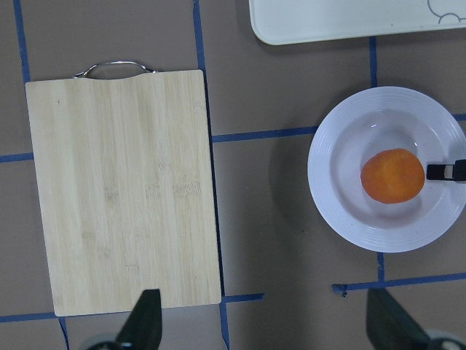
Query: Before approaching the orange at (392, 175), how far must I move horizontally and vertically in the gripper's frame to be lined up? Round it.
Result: 19 centimetres right / 3 centimetres up.
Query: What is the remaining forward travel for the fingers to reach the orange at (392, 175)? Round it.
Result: Approximately 28 centimetres.
